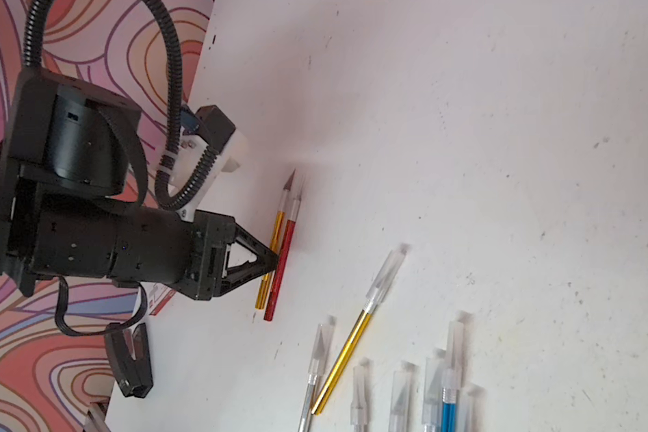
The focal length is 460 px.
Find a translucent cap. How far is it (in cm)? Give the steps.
Location: (382, 282)
Opposite edges: (367, 311), (400, 247)
Size in pixels = √((400 − 367)² + (311 − 247)²) = 72 px
Physical size ≈ 5.4 cm
Depth = focal length × physical size ÷ size in pixels = 460 × 5.4 ÷ 72 = 34.5 cm
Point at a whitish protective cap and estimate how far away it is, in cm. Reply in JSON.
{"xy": [360, 371], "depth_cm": 35.8}
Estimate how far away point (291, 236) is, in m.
0.455
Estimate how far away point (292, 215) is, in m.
0.457
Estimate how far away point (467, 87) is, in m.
0.341
